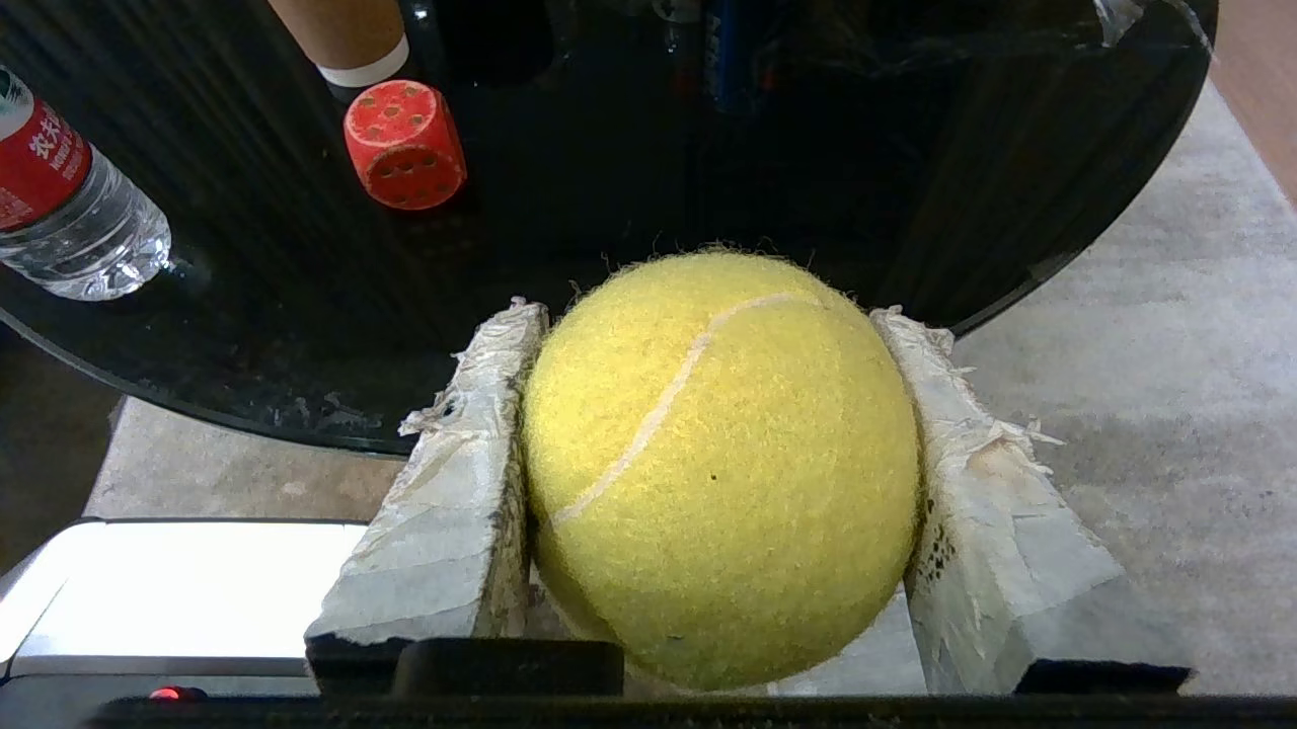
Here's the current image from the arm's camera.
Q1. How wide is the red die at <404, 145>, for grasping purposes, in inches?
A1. Something like 2.2 inches.

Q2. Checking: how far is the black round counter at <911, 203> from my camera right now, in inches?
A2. I'd say 13.9 inches.

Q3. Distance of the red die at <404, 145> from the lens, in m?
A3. That's 0.318 meters.

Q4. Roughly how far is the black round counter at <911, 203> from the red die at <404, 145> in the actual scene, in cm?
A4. Estimated: 26.6 centimeters.

